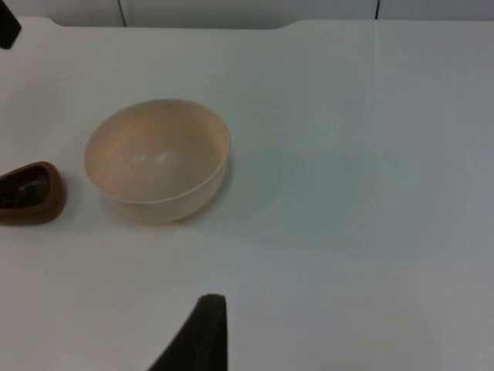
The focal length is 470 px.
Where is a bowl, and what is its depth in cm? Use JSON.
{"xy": [158, 158], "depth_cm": 54.3}
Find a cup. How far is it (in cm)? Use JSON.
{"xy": [30, 193], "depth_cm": 51.4}
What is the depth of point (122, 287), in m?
0.442
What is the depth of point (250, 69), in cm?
65.5
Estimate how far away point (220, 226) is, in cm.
48.1
